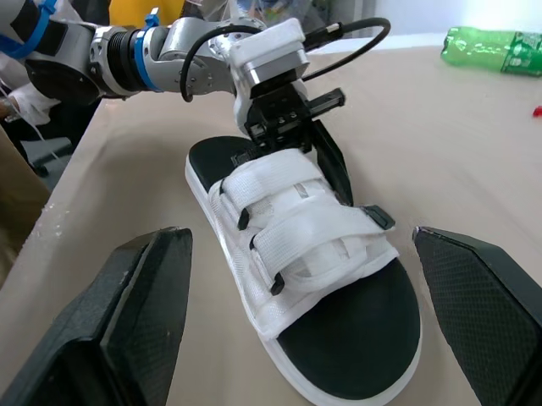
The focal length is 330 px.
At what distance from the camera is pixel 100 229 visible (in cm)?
26.3

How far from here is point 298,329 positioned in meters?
0.176

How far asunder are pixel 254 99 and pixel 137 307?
0.657 ft

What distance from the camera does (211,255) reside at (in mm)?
235

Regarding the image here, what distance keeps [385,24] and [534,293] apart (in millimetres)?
267

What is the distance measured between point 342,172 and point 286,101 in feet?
0.220

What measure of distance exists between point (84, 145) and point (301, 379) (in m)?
0.341

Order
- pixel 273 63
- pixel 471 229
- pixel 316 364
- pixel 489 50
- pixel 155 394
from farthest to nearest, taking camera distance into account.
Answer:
1. pixel 489 50
2. pixel 471 229
3. pixel 273 63
4. pixel 316 364
5. pixel 155 394

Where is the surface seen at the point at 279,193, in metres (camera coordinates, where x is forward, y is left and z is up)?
(0.181, -0.005, 0.006)

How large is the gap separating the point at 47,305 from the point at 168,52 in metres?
0.228

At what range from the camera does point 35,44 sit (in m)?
0.295

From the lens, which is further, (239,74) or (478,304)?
(239,74)

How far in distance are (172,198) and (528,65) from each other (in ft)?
1.998

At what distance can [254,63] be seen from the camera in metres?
0.208

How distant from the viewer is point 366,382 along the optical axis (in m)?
0.156

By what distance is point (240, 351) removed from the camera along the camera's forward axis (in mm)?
178

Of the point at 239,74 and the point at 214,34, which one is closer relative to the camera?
the point at 239,74

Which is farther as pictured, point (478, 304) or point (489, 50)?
point (489, 50)

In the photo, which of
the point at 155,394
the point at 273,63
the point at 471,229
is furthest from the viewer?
the point at 471,229

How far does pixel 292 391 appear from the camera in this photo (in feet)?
0.528

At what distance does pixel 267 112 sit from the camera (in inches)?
9.51

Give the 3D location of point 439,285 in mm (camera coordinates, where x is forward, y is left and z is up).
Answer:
(89, -46, -22)

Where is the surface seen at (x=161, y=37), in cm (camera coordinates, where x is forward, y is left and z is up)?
(30.9, 10.4, 15.8)
